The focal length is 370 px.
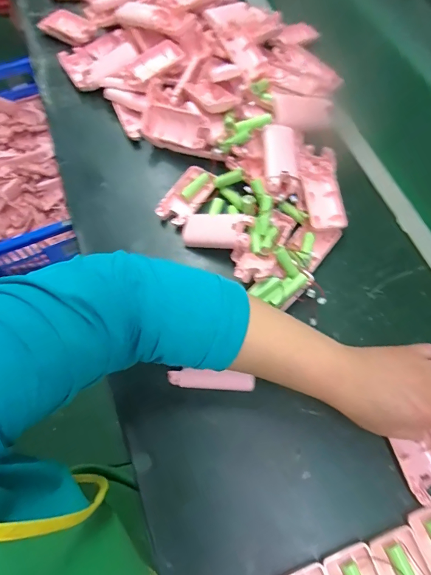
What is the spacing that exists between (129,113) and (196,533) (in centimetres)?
56.6

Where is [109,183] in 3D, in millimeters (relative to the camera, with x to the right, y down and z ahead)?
(-151, -150, 549)

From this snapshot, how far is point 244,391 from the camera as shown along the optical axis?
407 millimetres

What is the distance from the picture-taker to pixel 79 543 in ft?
0.779

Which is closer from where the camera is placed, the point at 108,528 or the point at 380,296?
the point at 108,528

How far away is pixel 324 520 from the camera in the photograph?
1.148ft

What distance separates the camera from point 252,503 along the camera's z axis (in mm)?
358

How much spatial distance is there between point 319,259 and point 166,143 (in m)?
0.277

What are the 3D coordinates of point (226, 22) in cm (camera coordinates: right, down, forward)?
(1.7, -38.7, 55.7)

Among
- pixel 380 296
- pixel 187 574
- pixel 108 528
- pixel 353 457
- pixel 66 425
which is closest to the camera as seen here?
pixel 108 528

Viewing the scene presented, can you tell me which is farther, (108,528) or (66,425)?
(66,425)

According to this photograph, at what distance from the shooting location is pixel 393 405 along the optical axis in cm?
30.8

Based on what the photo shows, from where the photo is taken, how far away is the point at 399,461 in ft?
1.184

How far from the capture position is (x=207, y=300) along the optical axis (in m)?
0.322

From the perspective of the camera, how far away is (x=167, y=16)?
0.570 meters

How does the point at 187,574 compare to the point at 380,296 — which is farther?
the point at 380,296

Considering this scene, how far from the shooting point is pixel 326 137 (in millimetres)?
507

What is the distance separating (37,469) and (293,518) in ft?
0.792

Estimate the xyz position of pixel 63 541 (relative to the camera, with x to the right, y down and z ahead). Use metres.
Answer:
(-0.091, 0.154, 0.225)

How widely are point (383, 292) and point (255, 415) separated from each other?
22.0 centimetres

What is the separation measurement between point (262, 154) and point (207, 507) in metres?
0.420

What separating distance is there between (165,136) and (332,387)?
41.5 cm

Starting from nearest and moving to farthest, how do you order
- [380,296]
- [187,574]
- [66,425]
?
[187,574] → [380,296] → [66,425]
